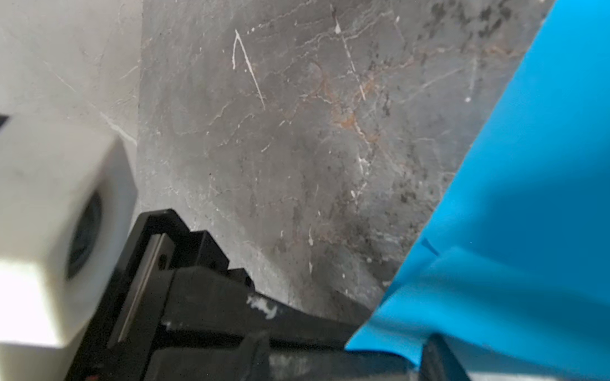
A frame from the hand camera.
### Which sits further from the lens, the point at <132, 28> or the point at <312, 265>? Return JSON.
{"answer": "point at <132, 28>"}

### what depth is the point at <122, 212> at
Answer in mm. Return JSON.
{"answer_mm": 95}

### In this image, which is closer: the point at <156, 370> or the point at <359, 130>? Return JSON.
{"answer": "point at <156, 370>"}

